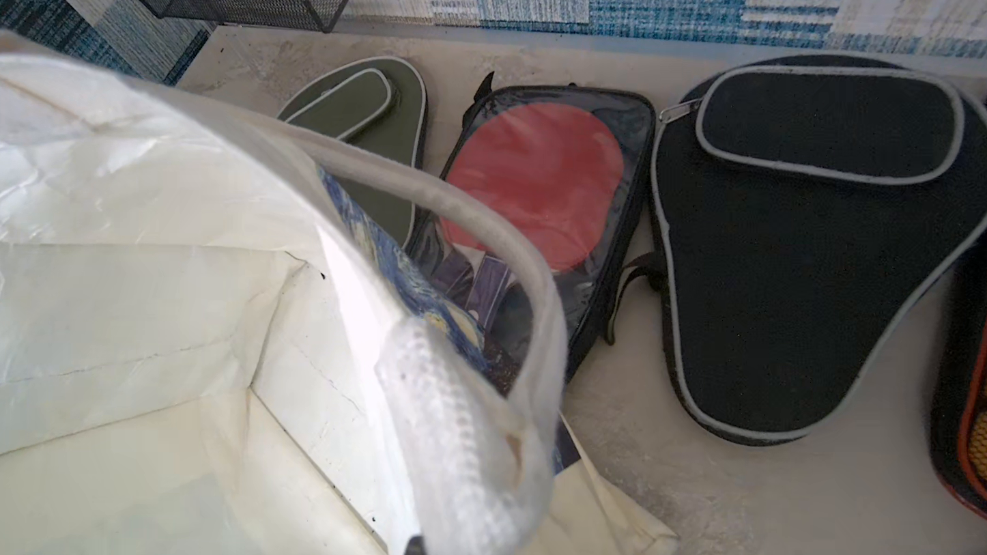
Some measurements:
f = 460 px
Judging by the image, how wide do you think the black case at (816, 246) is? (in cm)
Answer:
24.6cm
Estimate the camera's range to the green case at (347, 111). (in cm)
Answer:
52.6cm
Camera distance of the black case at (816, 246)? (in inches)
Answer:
11.9in
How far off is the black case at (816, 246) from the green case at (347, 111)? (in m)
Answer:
0.451m
